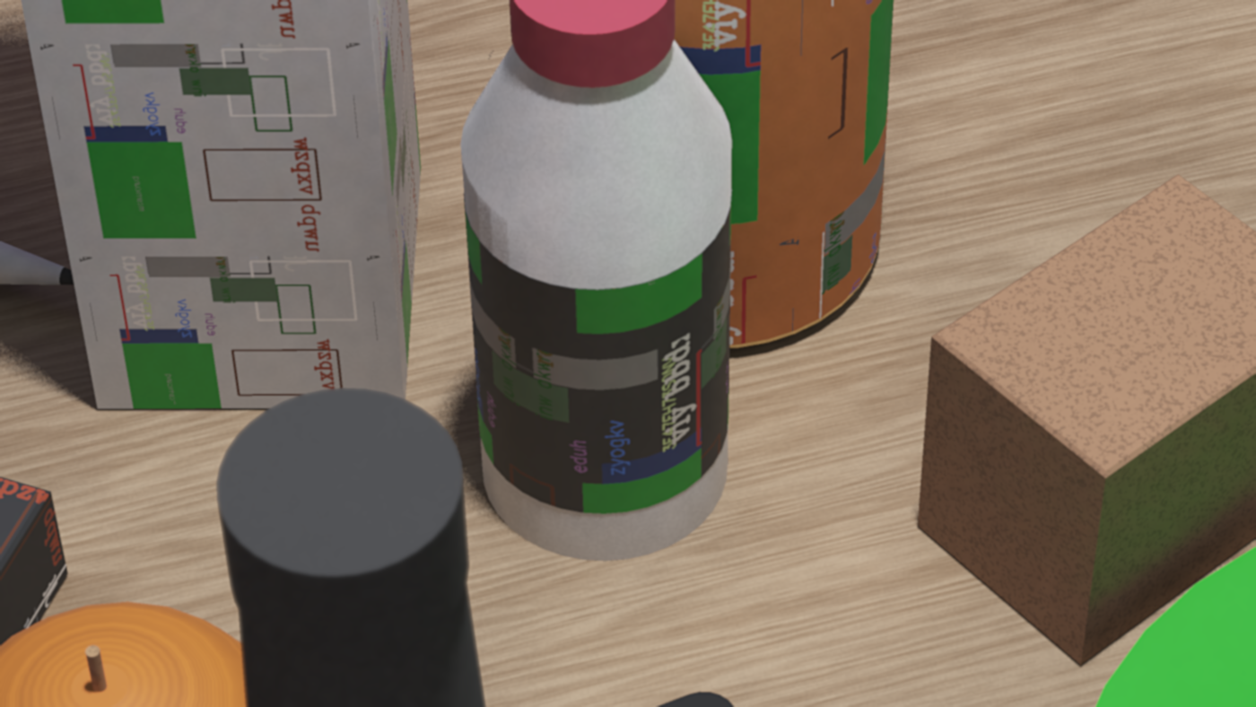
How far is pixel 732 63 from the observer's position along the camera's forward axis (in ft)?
2.27

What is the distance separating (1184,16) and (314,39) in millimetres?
247

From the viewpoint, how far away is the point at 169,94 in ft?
2.23

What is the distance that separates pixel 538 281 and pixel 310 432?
0.746 feet

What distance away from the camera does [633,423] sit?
690mm

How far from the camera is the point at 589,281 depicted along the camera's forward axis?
659mm

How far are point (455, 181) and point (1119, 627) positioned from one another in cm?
18.9

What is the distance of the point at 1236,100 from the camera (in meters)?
0.81

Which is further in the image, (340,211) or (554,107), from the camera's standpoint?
(340,211)

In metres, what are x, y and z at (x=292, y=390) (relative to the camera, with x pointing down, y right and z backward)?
(0.008, -0.070, -0.744)

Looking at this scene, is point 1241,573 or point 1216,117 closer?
point 1241,573

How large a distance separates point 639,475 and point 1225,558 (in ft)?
0.40

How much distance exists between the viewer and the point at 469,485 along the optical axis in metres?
0.73

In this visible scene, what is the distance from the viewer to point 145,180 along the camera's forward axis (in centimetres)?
69.8

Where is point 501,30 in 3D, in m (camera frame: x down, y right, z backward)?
(-0.075, -0.030, -0.828)

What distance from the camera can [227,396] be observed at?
2.445 feet

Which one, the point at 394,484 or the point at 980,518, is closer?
the point at 394,484
